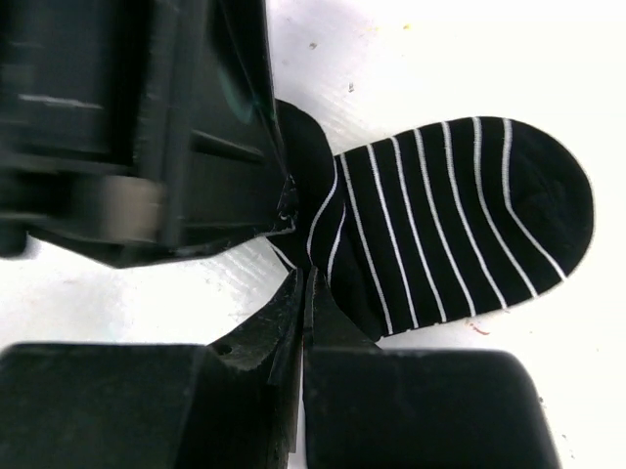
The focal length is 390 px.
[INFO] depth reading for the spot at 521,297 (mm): 155
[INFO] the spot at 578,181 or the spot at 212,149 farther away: spot at 578,181
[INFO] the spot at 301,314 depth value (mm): 103
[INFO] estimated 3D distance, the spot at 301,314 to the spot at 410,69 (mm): 124
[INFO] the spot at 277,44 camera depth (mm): 171
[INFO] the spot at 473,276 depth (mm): 155
